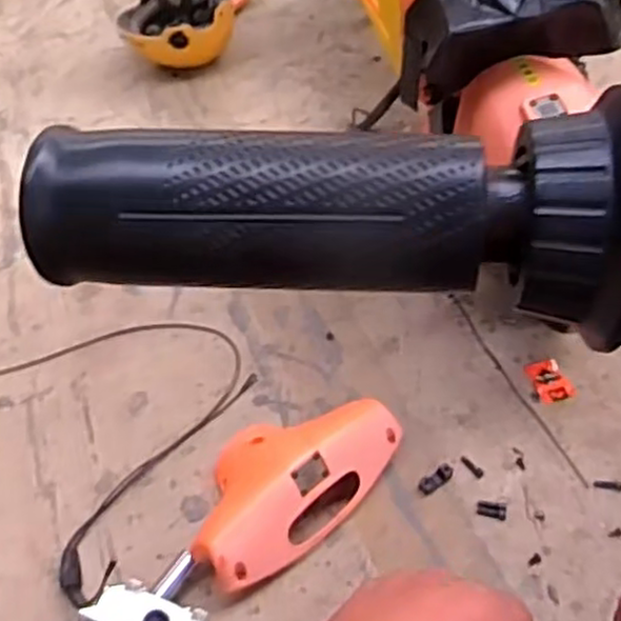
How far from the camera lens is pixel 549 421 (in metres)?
1.095

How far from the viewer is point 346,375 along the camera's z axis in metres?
1.144

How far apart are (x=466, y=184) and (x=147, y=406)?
1006 mm

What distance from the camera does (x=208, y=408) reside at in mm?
1100

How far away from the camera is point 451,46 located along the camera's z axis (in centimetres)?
94.5

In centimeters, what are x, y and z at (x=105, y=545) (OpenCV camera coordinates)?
(-24.9, 28.7, 95.2)

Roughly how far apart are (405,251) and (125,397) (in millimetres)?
1017

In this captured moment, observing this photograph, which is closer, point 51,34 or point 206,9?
point 206,9

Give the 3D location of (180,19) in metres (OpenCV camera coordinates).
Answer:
(-0.303, -0.679, 1.757)

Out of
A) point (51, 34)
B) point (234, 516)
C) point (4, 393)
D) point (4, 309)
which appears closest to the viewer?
point (234, 516)

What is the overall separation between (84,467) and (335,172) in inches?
37.82

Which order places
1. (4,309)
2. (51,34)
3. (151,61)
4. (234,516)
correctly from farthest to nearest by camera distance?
(51,34), (151,61), (4,309), (234,516)

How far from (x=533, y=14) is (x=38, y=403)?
33.47 inches

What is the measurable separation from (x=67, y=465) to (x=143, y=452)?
99 mm

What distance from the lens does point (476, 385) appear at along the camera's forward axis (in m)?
1.142

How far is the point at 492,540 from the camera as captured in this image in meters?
0.963

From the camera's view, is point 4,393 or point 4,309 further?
point 4,309

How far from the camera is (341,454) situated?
3.125 ft

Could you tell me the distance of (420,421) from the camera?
3.589 feet

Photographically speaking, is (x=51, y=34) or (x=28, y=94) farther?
(x=51, y=34)

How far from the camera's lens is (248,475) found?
934 mm

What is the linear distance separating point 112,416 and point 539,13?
781 millimetres

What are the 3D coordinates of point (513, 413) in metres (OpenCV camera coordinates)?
(0.298, 0.150, 1.108)
